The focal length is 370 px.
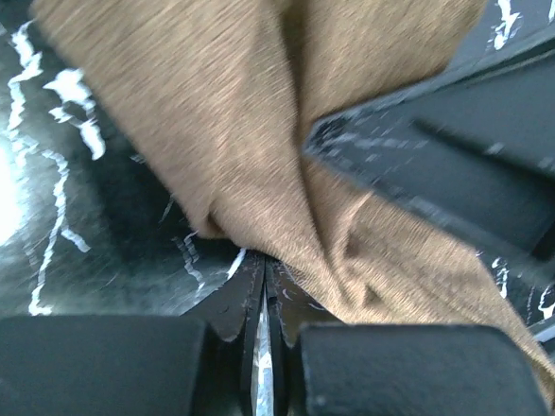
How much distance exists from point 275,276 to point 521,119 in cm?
8.1

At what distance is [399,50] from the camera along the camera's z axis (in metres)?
0.119

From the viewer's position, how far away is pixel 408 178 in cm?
10.9

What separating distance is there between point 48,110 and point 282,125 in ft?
0.239

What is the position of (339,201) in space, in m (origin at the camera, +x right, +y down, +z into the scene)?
(0.022, -0.002, 0.132)

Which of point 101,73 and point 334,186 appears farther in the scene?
point 334,186

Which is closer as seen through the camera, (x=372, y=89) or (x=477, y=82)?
(x=477, y=82)

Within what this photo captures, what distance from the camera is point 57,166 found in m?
0.111

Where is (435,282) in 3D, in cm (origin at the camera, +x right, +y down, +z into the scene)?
(6.5, 3.0, 15.1)

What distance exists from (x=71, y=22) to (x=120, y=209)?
5.7 cm

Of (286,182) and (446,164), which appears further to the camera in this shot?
(286,182)

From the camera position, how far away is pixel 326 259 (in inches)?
5.56

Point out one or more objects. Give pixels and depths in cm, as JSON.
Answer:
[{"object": "napkin", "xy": [249, 125], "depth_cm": 12.5}]

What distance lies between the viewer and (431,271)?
150 millimetres

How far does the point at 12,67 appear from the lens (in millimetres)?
100

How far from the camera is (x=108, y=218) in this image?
0.401 feet

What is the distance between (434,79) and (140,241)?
0.354 feet

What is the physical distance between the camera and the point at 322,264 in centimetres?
14.0
